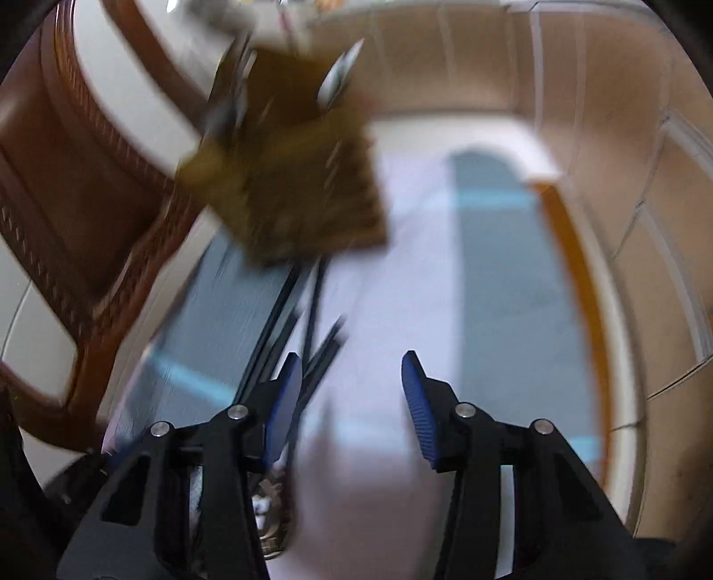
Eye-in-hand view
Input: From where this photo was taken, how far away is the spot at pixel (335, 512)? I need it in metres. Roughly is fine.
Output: around 0.12 metres
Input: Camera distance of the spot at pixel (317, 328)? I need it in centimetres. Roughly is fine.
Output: around 21 centimetres
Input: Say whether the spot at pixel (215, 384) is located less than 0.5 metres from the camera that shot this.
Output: yep
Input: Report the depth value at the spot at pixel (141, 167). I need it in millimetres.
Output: around 204 millimetres
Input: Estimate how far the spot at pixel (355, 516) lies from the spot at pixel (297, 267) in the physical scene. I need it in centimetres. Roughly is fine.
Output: around 21 centimetres
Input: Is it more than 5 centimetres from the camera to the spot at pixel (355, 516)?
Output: yep
